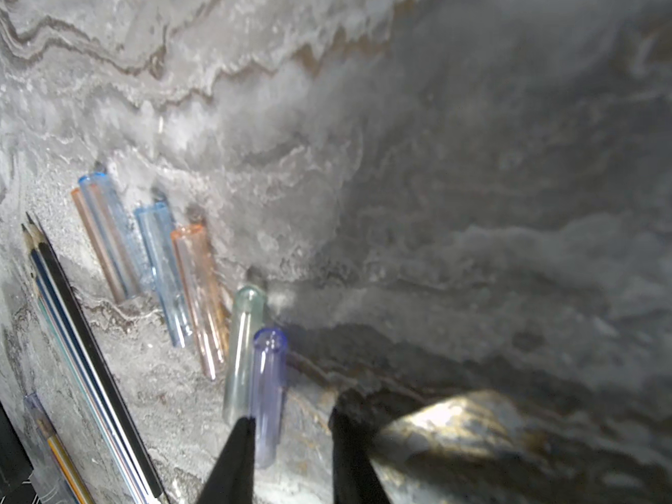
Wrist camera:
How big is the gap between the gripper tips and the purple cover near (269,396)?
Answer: 1.7 cm
